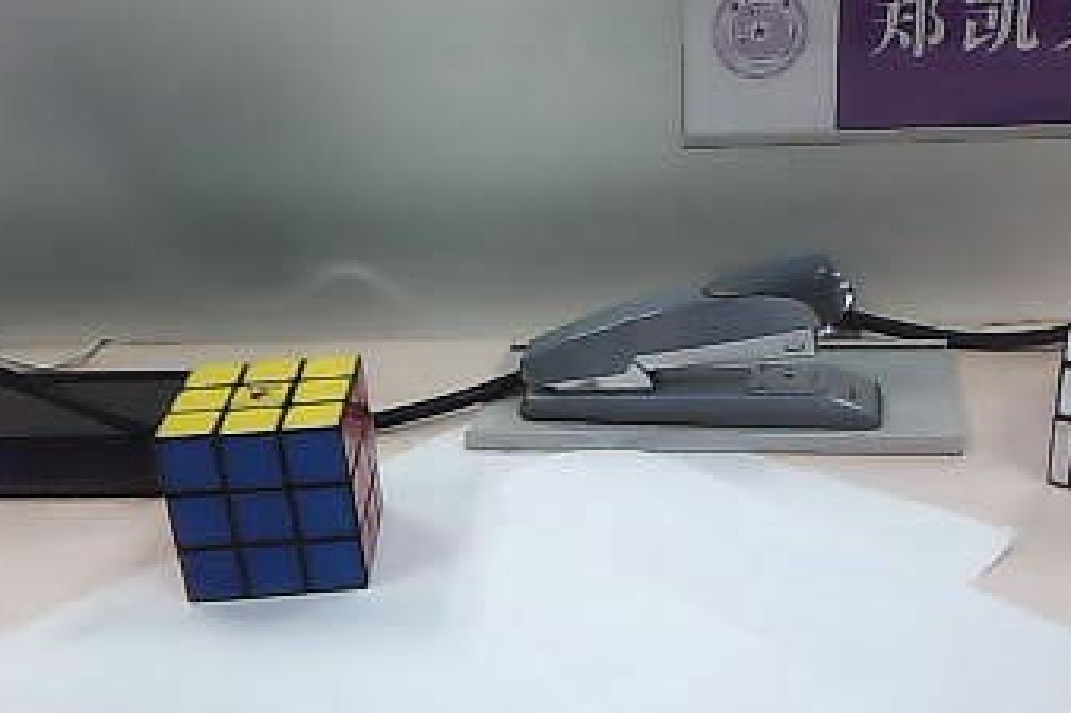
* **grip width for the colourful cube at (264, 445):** 6.5 cm.
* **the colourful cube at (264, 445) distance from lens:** 42.8 cm.
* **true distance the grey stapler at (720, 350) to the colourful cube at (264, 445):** 18.1 cm.
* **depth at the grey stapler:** 52.6 cm.
